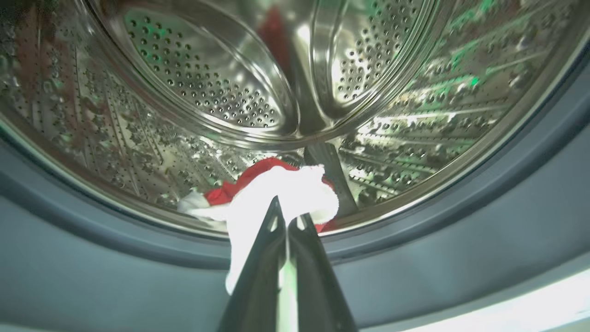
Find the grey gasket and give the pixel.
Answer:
[415,258]

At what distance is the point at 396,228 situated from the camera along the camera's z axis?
189 mm

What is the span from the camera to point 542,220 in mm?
128

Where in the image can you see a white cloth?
(285, 189)
